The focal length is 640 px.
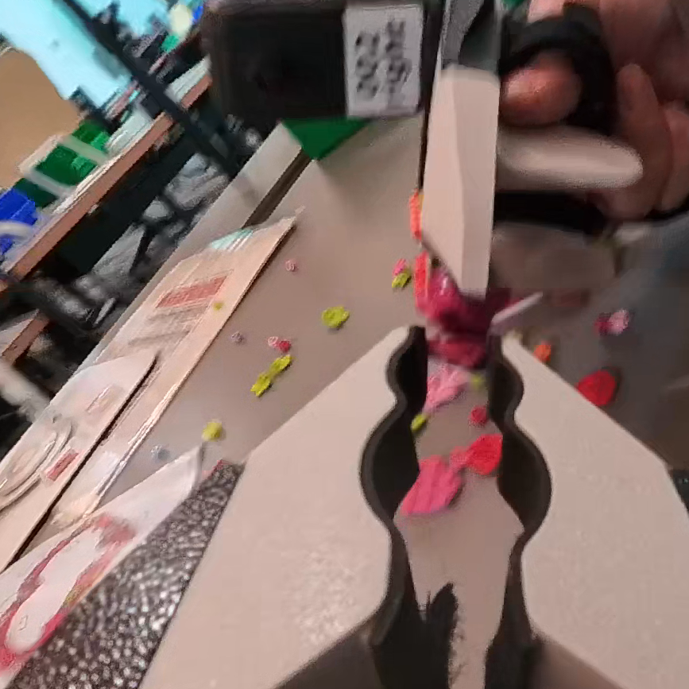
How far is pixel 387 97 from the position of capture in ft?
0.889

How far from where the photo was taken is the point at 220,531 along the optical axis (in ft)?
0.281

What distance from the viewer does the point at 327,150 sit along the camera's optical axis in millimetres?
660

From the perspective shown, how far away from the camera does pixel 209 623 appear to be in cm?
7.2

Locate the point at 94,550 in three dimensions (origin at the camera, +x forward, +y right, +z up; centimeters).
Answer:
(37.2, -13.3, -11.7)

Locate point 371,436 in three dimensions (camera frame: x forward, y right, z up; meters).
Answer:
(0.100, 0.005, -0.015)

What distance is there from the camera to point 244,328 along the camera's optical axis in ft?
1.582

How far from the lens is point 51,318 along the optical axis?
1.753 meters

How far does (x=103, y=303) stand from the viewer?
180.88 inches

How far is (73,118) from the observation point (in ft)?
6.703

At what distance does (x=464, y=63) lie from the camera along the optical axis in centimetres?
17.1

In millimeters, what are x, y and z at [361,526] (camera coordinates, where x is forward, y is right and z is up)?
(83, 3, -25)
